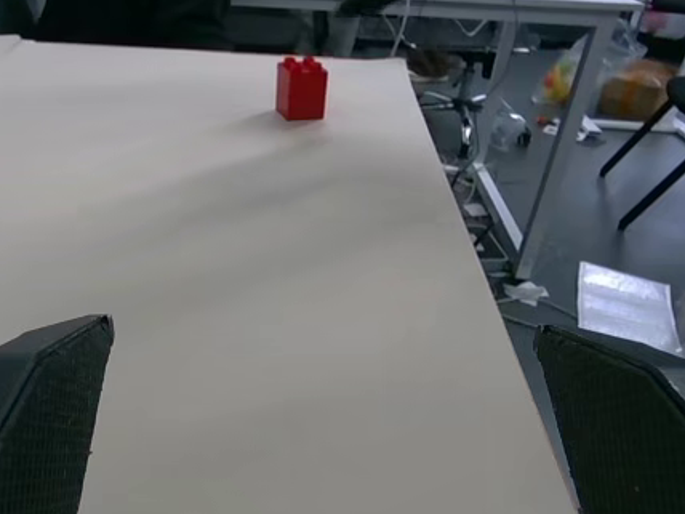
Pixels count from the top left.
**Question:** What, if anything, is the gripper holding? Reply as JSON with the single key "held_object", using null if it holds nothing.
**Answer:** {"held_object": null}

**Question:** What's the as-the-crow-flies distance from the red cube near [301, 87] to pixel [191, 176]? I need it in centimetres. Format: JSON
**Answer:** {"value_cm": 14.7}

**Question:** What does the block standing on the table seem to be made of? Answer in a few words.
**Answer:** Hard, shiny plastic

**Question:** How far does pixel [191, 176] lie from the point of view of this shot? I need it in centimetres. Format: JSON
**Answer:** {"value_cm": 41.6}

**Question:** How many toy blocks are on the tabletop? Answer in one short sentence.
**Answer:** There is one toy block on the tabletop.

